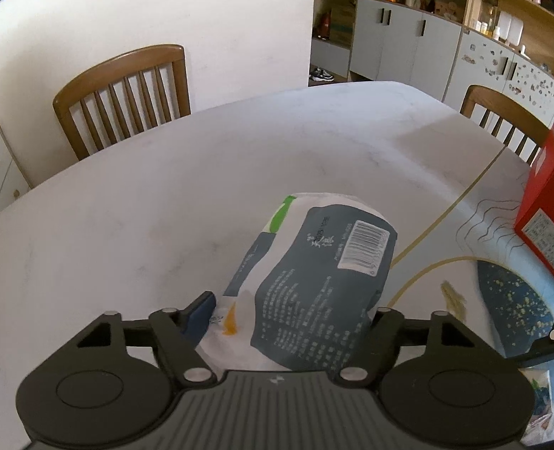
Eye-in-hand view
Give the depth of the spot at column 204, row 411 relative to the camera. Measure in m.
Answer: 0.046 m.
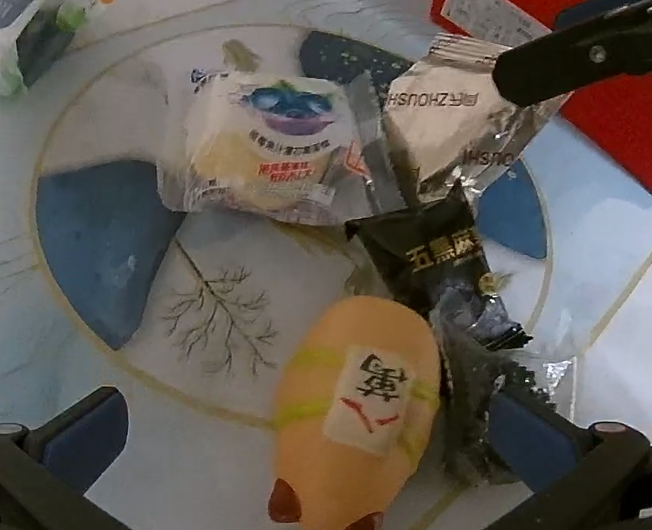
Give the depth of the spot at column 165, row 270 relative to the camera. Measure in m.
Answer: 0.217 m.
